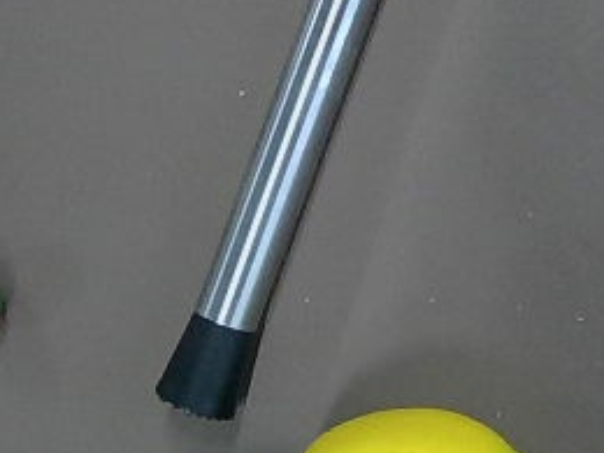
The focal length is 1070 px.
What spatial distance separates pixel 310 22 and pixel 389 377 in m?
0.14

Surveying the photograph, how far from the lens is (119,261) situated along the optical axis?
1.481 ft

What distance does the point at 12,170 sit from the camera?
47.3cm

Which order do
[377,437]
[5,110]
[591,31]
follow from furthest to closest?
[5,110] → [591,31] → [377,437]

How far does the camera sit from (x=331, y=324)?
417mm

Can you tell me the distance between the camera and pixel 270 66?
16.97 inches

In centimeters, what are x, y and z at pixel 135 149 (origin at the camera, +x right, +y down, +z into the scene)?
(-6.9, -3.2, 45.1)

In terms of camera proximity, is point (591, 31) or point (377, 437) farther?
point (591, 31)

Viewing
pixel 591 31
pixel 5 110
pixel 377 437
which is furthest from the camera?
pixel 5 110

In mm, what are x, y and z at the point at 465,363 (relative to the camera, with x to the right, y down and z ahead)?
(61, 51, 397)

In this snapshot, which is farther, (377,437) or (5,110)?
(5,110)

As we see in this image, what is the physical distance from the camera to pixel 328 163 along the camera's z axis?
420 mm

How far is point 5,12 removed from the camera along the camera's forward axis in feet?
1.57

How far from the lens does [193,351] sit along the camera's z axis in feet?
1.35

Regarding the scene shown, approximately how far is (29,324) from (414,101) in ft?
0.62

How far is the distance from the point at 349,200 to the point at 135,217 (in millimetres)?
93

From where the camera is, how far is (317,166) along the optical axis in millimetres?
421

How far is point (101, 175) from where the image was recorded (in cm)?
45.7

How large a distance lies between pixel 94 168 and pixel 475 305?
0.564 feet

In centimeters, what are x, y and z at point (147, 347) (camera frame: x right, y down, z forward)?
(-6.3, 4.9, 44.5)

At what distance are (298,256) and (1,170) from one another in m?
0.14
